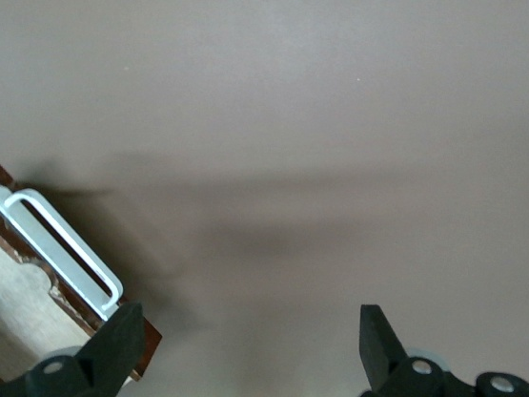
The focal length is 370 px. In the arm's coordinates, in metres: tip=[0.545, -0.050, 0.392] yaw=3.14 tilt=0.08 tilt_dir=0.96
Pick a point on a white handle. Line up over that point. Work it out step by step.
White handle: pixel (8, 201)
Where the gripper would land: (277, 148)
Offset right in the picture ≈ -0.291 m
Offset up in the picture ≈ -0.029 m
Picture right, in the arm's axes = (cos(yaw), sin(yaw)) = (cos(3.14), sin(3.14)) = (-1.000, 0.002)
Picture up, in the arm's axes = (-sin(yaw), cos(yaw)) = (-0.002, -1.000)
Move = offset right × picture right + offset up × picture up = -0.291 × (-1.000, 0.002) + (-0.029) × (-0.002, -1.000) = (0.291, 0.028) m
Target = tip + move = (0.545, -0.050) + (0.291, 0.028) = (0.836, -0.022) m
Distance to move = √(0.291² + 0.028²) = 0.292 m
Lined up already (within 0.02 m)? 0.292 ≥ 0.02, so no
